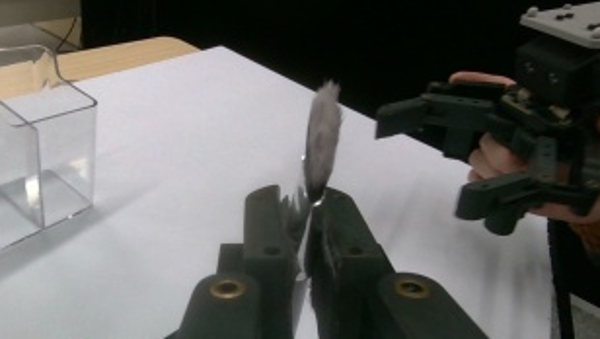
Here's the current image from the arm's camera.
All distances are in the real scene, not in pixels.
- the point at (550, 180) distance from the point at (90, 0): 54.5 inches.
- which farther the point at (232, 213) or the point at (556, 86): The point at (232, 213).
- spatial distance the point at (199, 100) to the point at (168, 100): 1.5 inches.
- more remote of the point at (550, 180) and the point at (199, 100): The point at (199, 100).
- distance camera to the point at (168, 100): 18.3 inches.
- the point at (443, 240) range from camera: 15.8 inches.
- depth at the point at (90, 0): 49.7 inches.
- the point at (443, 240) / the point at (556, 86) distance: 6.8 inches.
